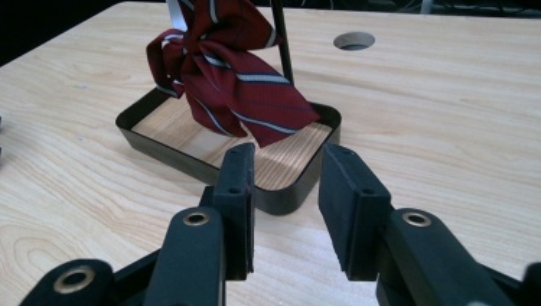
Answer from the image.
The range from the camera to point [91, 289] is 5.3 cm.
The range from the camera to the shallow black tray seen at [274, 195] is 20.8 cm.
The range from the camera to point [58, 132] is 35.6 cm.
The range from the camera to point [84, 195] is 27.4 cm.
